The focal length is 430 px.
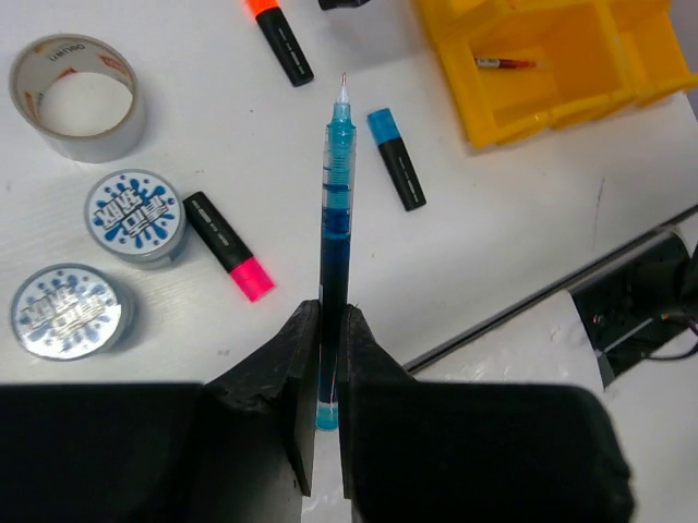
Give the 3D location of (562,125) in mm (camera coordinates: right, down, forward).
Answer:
(253, -166, 504)

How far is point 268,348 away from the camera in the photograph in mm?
100

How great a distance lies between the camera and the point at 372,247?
42.1cm

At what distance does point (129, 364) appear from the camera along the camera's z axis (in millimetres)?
342

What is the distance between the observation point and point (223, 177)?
38.3 centimetres

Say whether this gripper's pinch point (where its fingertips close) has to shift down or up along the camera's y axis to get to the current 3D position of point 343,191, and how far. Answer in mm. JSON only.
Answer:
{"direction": "up", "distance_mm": 39}

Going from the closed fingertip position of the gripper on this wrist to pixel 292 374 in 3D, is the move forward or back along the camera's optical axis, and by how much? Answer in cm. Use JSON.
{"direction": "back", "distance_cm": 6.5}

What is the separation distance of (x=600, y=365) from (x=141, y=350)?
0.485 metres

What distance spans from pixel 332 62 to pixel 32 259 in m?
0.322

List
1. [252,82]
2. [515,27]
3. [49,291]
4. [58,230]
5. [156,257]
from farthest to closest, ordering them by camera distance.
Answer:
1. [515,27]
2. [252,82]
3. [58,230]
4. [156,257]
5. [49,291]

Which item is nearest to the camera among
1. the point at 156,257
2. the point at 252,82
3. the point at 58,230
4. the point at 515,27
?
the point at 156,257

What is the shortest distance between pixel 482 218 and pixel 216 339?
0.301 meters

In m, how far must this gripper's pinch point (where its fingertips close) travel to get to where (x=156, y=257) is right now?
0.207

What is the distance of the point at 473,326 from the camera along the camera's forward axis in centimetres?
44.9

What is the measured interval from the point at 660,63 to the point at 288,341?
0.689 m

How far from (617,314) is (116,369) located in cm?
52.5

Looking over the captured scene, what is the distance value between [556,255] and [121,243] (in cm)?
44.5

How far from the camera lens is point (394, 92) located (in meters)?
0.451

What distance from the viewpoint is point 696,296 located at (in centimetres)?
42.2

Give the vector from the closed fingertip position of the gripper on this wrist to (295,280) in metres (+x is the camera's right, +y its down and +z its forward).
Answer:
(-0.043, -0.003, 0.244)

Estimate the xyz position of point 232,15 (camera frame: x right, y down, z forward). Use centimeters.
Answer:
(-11.1, -23.8, 40.4)

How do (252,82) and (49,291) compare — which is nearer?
(49,291)

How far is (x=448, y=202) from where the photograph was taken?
45.6 centimetres

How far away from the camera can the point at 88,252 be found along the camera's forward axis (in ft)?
1.122

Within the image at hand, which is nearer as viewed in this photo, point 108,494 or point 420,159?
point 108,494

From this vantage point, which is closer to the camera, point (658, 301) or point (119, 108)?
point (119, 108)

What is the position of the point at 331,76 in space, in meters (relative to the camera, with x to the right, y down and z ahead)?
(-0.018, -0.190, 0.429)
